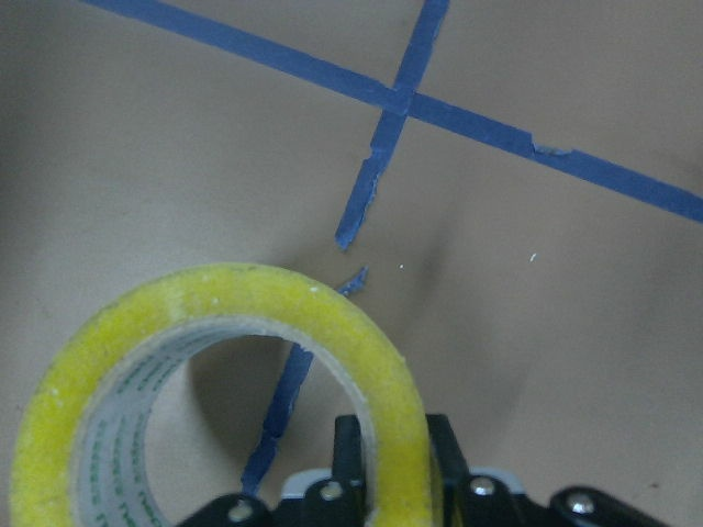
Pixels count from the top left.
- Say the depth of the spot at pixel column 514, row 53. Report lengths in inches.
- 7.8 in
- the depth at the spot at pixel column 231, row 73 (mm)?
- 203 mm
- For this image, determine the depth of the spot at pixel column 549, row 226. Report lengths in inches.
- 7.8 in
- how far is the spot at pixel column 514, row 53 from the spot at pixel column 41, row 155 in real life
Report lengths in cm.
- 19.4 cm
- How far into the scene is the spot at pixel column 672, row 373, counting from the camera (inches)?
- 7.7 in
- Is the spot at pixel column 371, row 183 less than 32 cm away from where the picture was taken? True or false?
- true
